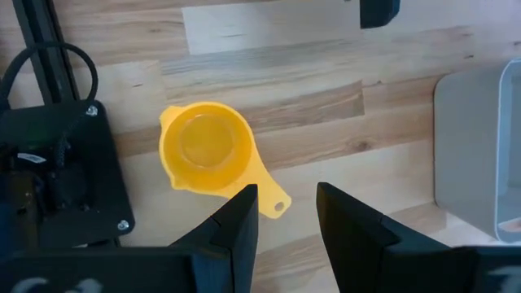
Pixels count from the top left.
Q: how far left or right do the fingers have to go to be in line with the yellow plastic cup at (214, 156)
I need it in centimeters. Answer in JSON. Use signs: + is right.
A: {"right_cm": -6.0}
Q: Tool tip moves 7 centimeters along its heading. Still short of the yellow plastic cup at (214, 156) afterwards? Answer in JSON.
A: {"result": true}
